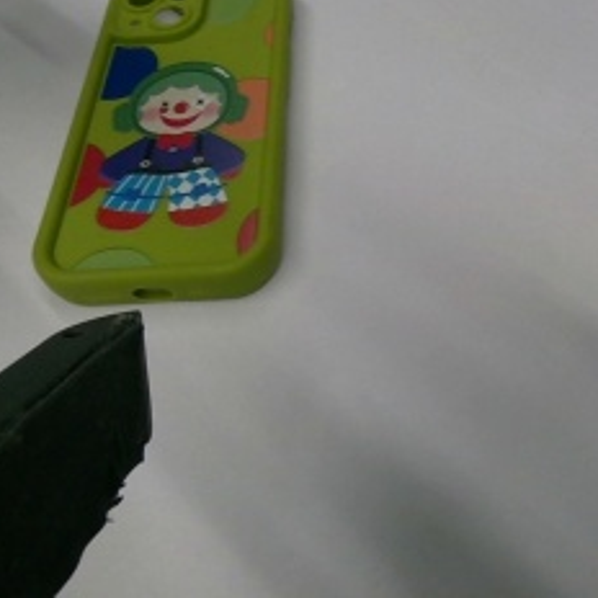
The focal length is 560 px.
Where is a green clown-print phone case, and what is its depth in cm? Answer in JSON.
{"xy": [163, 217], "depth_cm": 17.6}
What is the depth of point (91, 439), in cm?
7.1
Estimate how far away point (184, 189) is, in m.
0.18
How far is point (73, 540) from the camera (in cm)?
6.7
